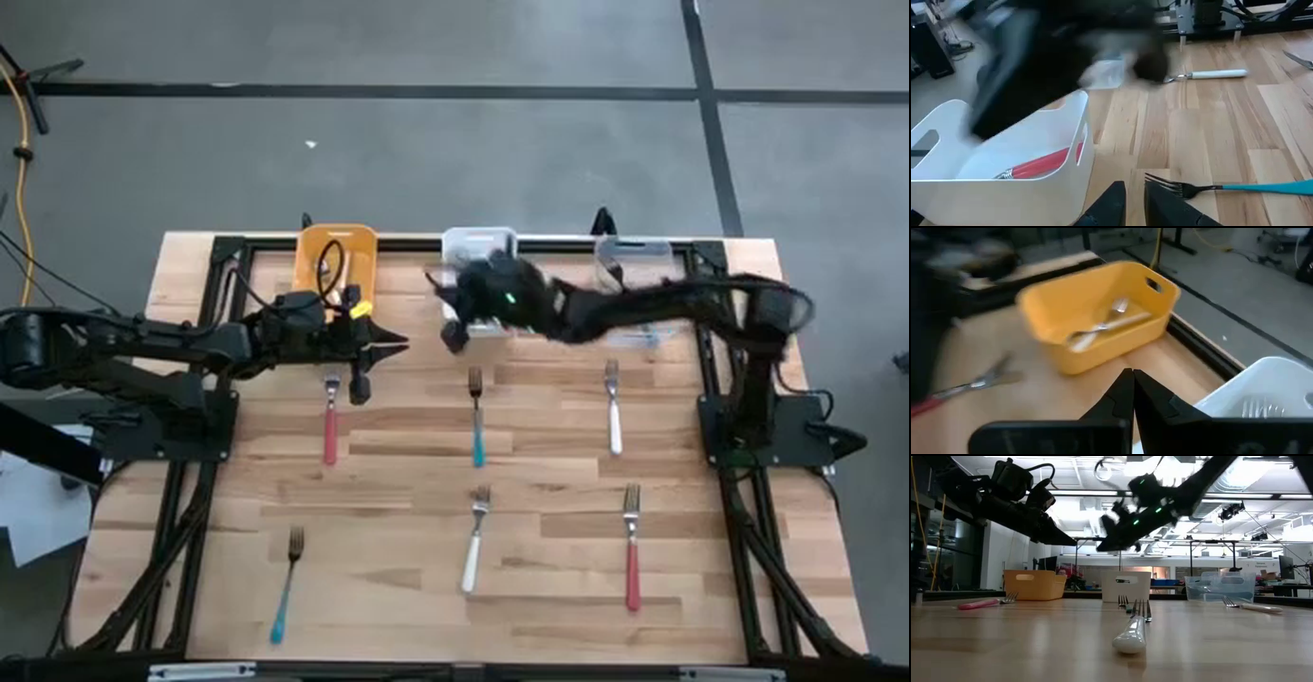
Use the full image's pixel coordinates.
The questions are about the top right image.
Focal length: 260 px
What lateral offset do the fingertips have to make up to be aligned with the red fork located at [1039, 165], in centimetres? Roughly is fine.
Left: 10 cm
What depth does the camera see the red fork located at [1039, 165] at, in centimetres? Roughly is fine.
32 cm
